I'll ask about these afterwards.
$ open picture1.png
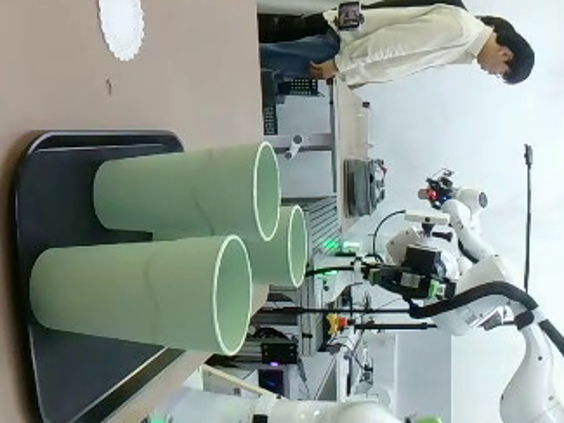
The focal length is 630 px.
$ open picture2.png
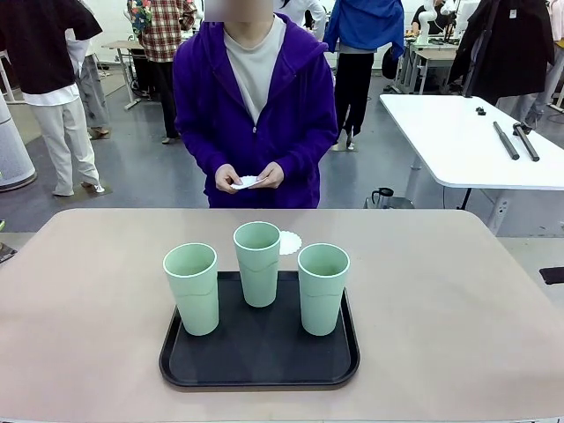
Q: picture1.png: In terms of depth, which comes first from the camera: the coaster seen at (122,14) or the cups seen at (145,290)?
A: the cups
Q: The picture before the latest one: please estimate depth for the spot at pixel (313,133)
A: 8.1ft
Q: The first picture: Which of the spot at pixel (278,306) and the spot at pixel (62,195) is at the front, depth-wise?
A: the spot at pixel (62,195)
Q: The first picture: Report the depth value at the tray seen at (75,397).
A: 1.7ft
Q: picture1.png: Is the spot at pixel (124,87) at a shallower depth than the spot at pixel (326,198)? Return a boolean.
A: true
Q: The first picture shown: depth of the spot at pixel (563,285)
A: 11.5ft
